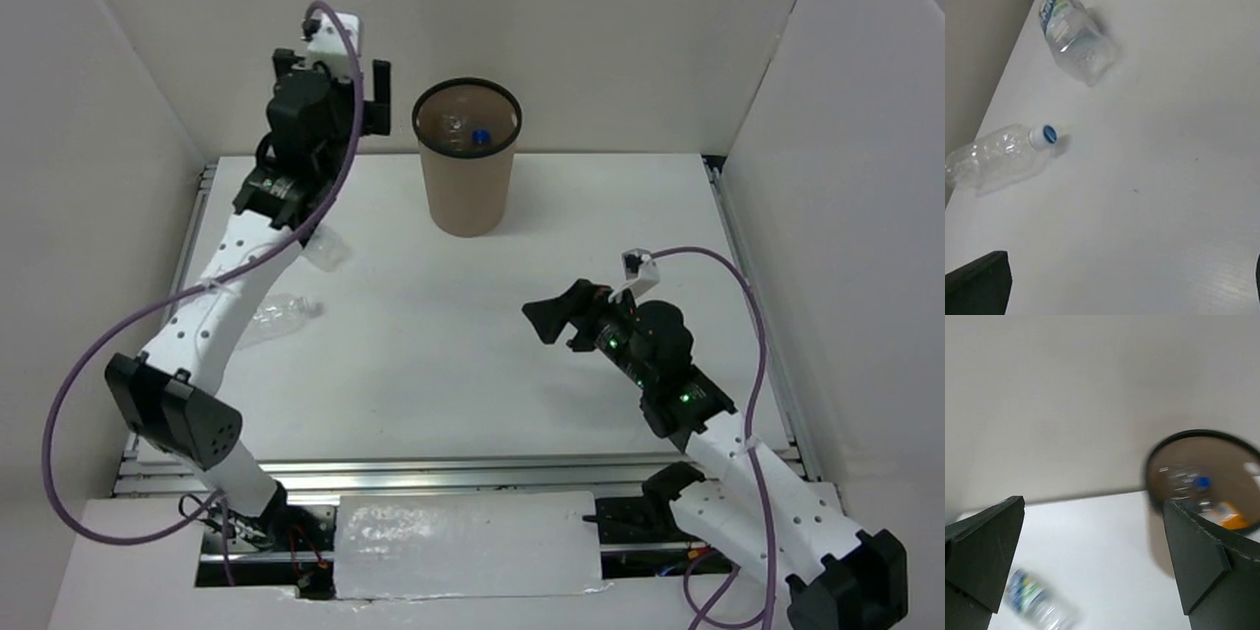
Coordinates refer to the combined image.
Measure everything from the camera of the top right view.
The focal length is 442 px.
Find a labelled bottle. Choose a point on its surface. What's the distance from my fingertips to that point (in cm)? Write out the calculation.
Where the fingertips would meet: at (1131, 262), depth ≈ 14.9 cm
Labelled bottle: at (1074, 33), depth ≈ 58.2 cm
Forward = object depth - fingertip depth = 58.2 - 14.9 = 43.3 cm
Right of the fingertips ≈ -9.3 cm
Down from the fingertips ≈ -24.9 cm
Distance = sqrt(forward^2 + right^2 + down^2) = sqrt(43.3^2 + (-9.3)^2 + (-24.9)^2) = 50.8 cm
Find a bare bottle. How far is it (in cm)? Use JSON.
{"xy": [999, 157], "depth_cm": 61.9}
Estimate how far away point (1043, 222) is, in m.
0.56
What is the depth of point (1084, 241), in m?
0.49
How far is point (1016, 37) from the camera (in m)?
0.85
